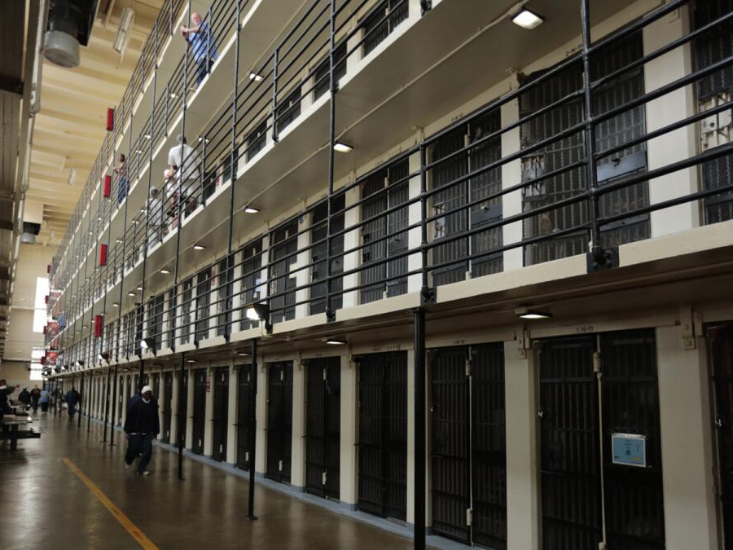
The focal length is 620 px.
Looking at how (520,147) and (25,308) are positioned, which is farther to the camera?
(25,308)

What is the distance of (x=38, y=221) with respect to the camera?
36.3 meters

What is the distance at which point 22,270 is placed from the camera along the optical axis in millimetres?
47820

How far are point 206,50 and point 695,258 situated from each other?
11.1 meters

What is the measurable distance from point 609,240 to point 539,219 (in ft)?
2.95

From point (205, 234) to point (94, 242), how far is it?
16.8 meters

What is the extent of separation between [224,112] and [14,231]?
738 centimetres

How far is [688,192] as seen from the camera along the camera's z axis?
16.0 feet

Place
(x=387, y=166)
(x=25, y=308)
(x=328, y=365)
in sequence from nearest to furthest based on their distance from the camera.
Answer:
(x=387, y=166) < (x=328, y=365) < (x=25, y=308)

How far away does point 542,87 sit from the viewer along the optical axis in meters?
6.45

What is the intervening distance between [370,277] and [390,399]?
181 cm

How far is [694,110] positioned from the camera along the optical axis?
500 cm

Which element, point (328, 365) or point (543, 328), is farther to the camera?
point (328, 365)

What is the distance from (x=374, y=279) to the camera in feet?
30.0

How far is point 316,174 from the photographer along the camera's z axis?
33.8 ft

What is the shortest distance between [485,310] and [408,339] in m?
2.56

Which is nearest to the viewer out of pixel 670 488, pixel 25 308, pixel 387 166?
pixel 670 488

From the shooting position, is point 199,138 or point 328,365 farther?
point 199,138

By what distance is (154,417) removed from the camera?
12.9 metres

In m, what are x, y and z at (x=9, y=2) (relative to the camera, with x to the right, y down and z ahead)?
(-3.23, -2.46, 5.68)

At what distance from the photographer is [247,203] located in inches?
470

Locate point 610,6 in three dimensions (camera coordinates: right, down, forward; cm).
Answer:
(217, -239, 551)

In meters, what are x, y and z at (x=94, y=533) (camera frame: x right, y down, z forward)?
(-3.32, 3.16, 7.69)
